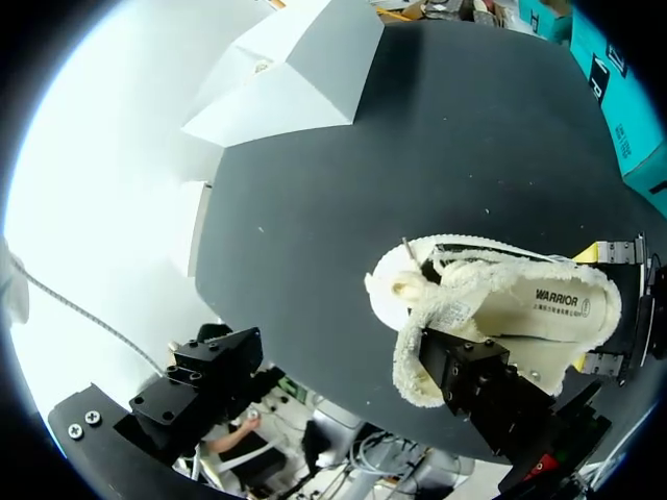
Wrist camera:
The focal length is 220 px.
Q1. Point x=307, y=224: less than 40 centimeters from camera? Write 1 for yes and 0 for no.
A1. 1

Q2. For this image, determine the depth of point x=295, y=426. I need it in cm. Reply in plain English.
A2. The distance between the lens and point x=295, y=426 is 125.0 centimeters.

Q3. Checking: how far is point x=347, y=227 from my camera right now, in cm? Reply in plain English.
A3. Along the camera's viewing axis, point x=347, y=227 is 26.5 centimeters out.

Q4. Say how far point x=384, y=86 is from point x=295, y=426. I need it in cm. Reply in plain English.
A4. Measured point to point, point x=384, y=86 and point x=295, y=426 are 185.9 centimeters apart.

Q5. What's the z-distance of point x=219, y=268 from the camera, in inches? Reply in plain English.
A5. Seen from the camera, point x=219, y=268 lies at a depth of 16.4 inches.

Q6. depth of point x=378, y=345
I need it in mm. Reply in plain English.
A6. Looking through the camera, point x=378, y=345 is about 233 millimeters away.

